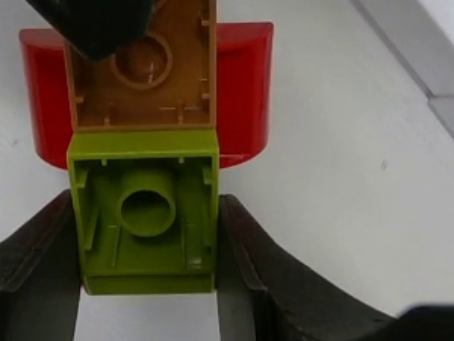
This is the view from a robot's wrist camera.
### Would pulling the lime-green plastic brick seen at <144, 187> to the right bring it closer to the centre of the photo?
yes

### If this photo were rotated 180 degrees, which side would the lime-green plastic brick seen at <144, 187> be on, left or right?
right

